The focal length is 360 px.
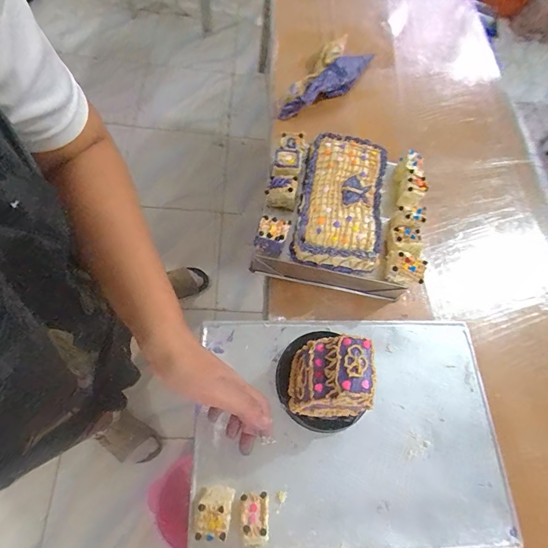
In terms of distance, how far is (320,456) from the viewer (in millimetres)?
412

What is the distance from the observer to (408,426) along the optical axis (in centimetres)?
43.2

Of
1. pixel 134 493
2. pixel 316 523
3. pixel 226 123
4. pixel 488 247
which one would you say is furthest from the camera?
pixel 226 123

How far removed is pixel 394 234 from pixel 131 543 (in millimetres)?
1030

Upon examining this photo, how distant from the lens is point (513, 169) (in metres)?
0.598

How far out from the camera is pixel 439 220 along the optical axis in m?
0.560

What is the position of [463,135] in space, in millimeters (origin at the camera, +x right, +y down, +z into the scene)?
(316, -231, 604)

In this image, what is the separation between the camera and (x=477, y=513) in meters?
0.394

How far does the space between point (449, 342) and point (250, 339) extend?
0.261 metres

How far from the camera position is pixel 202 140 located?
1.572 m

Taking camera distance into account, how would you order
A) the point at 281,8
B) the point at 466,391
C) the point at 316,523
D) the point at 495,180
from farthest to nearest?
the point at 281,8 > the point at 495,180 > the point at 466,391 > the point at 316,523

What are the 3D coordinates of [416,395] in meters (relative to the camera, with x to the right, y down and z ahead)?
(0.176, 0.150, 0.446)

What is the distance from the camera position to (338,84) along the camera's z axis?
0.621 meters

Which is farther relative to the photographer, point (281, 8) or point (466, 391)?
point (281, 8)

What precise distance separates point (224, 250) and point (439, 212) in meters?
0.937

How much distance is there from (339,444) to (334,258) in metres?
0.218

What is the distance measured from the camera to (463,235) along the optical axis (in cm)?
54.1

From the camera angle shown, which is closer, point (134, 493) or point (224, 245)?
point (134, 493)

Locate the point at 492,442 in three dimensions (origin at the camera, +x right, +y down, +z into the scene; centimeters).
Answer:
(26.0, 20.1, 43.0)

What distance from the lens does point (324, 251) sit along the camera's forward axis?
16.73 inches

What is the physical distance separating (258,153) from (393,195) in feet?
3.308

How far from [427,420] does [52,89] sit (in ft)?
1.620

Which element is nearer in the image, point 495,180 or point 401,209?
point 401,209
